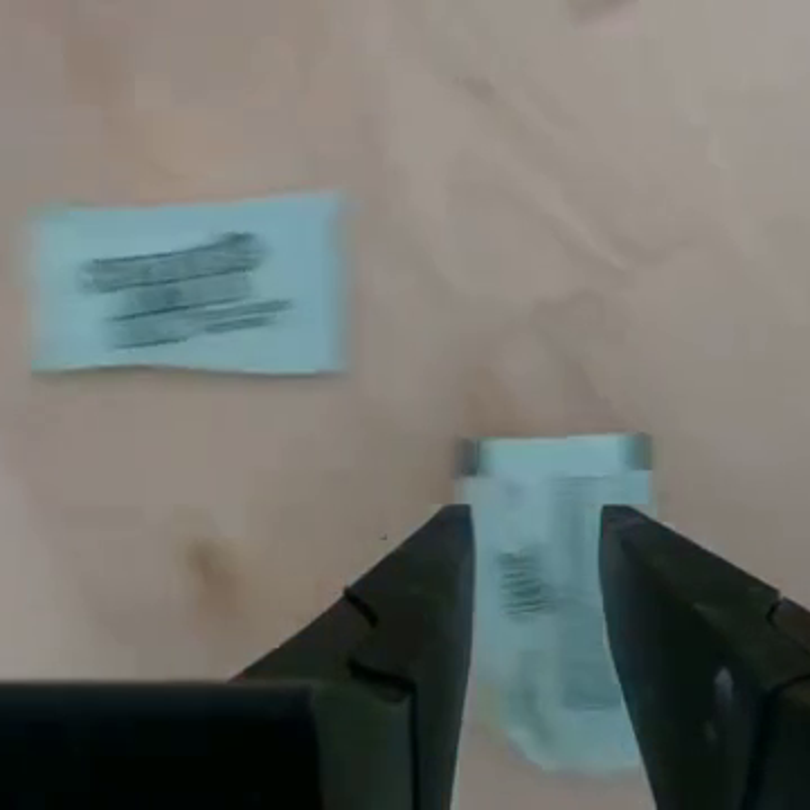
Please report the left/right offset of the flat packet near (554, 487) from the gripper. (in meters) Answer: right 0.007
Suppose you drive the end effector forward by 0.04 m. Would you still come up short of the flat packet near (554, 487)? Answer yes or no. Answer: No
